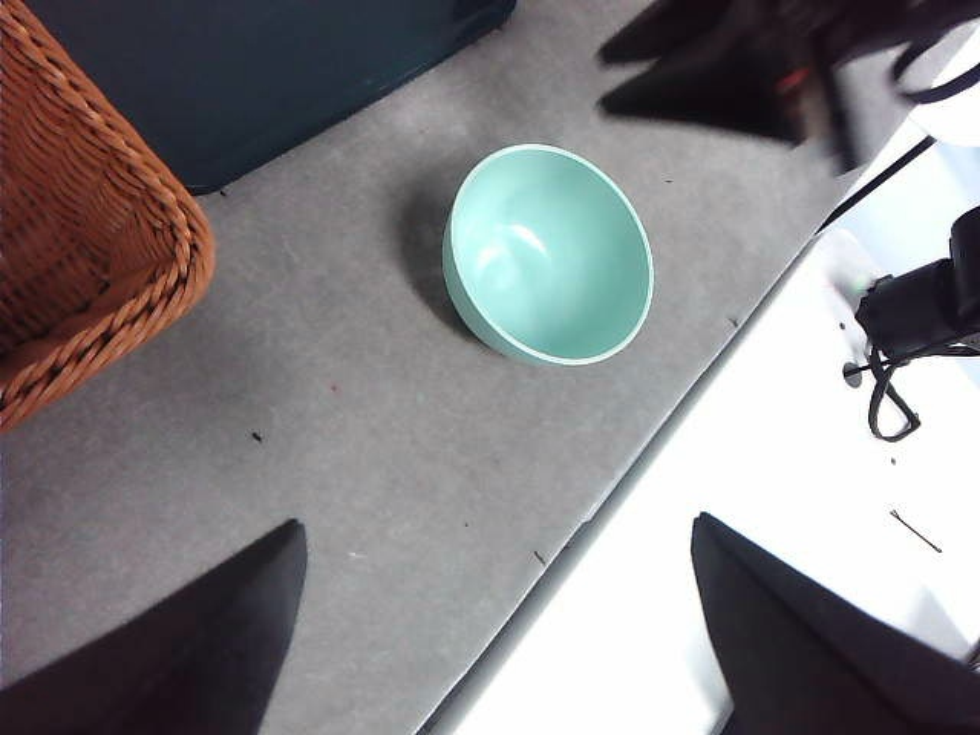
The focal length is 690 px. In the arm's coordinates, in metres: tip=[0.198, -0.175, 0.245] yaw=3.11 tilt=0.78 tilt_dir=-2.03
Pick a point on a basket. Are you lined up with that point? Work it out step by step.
Basket: at (75, 231)
Where the gripper would land, going straight down: (318, 583)
Error right in the image: about -0.119 m
Error up in the image: about 0.143 m
Image right, in the arm's axes = (cos(yaw), sin(yaw)) = (cos(3.11), sin(3.11)) = (-1.000, 0.032)
Image up, in the arm's axes = (-sin(yaw), cos(yaw)) = (-0.032, -1.000)
Move = error right * image right + error up * image up = -0.119 * (-1.000, 0.032) + 0.143 * (-0.032, -1.000) = (0.114, -0.147) m
Goal = tip + move = (0.198, -0.175) + (0.114, -0.147) = (0.312, -0.322) m
Length of the move = sqrt(0.114^2 + (-0.147)^2) = 0.186 m
Lined up (within 0.02 m)? 0.186 >= 0.02, so no
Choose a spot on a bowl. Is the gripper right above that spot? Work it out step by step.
Bowl: at (548, 253)
Where the gripper would land, going straight down: (318, 583)
Error right in the image: about 0.117 m
Error up in the image: about 0.189 m
Image right, in the arm's axes = (cos(yaw), sin(yaw)) = (cos(3.11), sin(3.11)) = (-1.000, 0.032)
Image up, in the arm's axes = (-sin(yaw), cos(yaw)) = (-0.032, -1.000)
Move = error right * image right + error up * image up = 0.117 * (-1.000, 0.032) + 0.189 * (-0.032, -1.000) = (-0.123, -0.185) m
Goal = tip + move = (0.198, -0.175) + (-0.123, -0.185) = (0.075, -0.360) m
Length of the move = sqrt((-0.123)^2 + (-0.185)^2) = 0.222 m
Lined up (within 0.02 m)? 0.222 >= 0.02, so no
